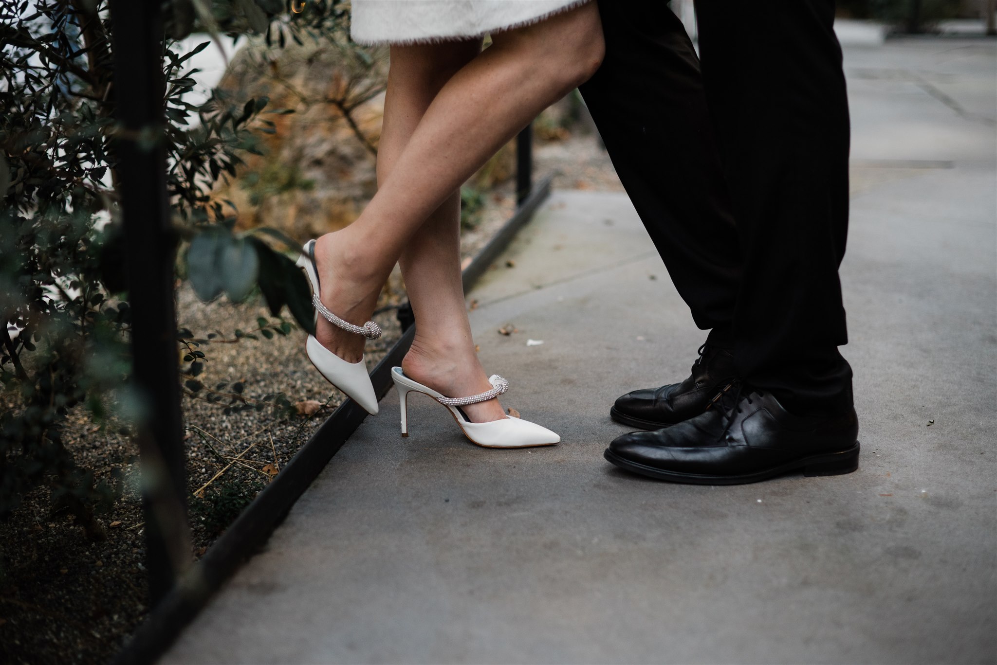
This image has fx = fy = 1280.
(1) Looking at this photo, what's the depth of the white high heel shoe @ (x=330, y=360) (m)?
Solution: About 1.53 metres.
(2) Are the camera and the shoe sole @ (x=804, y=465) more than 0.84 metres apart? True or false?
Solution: True.
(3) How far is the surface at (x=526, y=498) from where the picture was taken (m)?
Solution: About 1.46 metres.
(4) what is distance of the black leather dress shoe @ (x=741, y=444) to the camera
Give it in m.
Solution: About 1.50 metres.
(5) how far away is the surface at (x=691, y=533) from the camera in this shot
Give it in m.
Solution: About 1.38 metres.
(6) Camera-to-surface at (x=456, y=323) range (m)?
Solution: About 1.62 metres.
